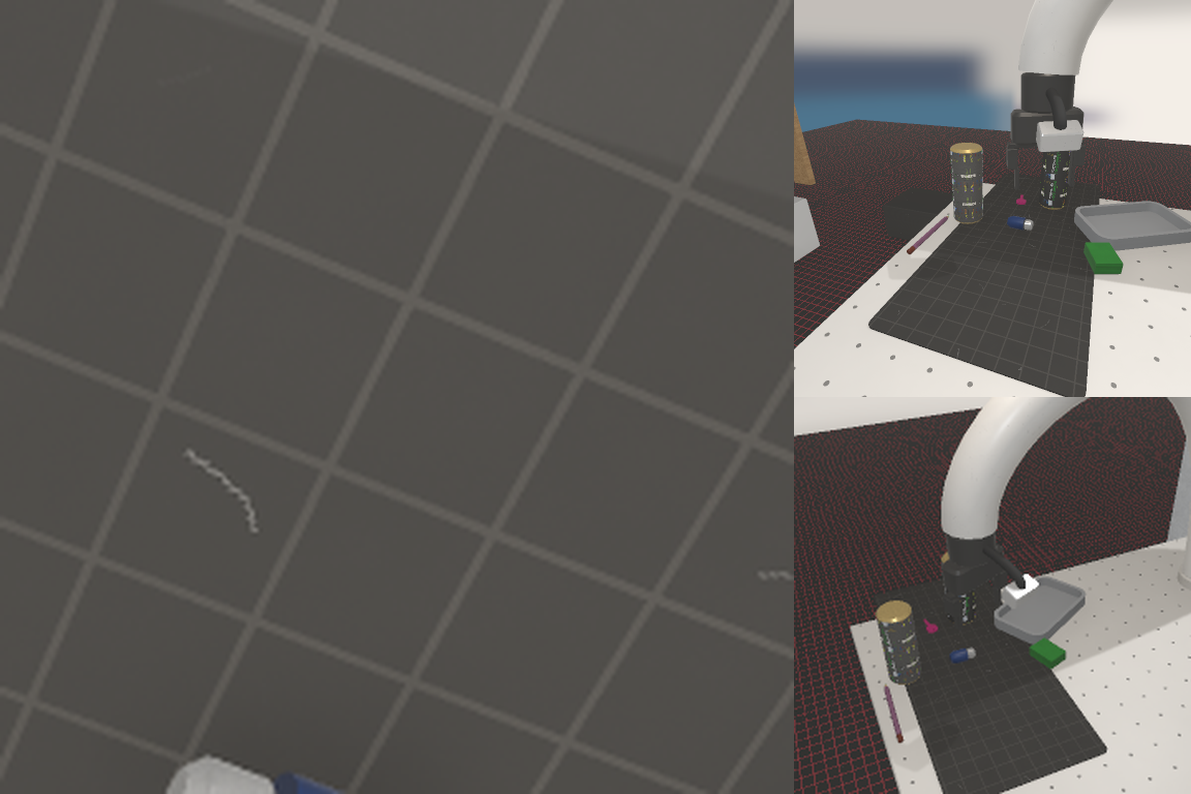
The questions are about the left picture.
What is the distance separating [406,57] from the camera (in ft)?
0.560

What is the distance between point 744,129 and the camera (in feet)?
0.589

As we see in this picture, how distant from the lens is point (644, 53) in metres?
0.175

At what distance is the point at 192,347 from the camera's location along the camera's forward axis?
0.176 meters

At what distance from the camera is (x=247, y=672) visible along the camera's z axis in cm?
18.9

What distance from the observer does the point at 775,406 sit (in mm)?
190
